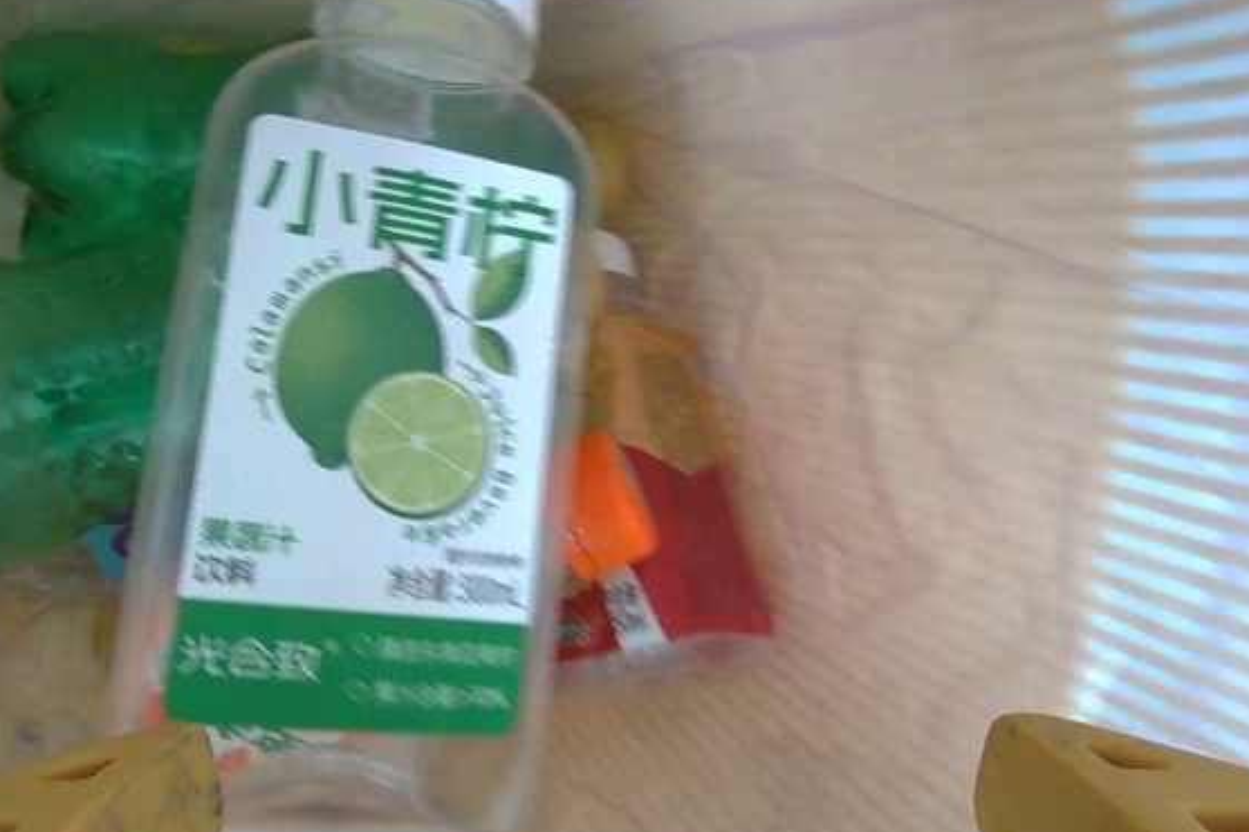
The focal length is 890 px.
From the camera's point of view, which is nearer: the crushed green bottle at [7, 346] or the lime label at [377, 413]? The lime label
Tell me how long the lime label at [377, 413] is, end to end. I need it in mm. ~90 mm
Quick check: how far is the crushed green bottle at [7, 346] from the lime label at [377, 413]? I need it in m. ~0.089 m
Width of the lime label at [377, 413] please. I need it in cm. ~5.2 cm
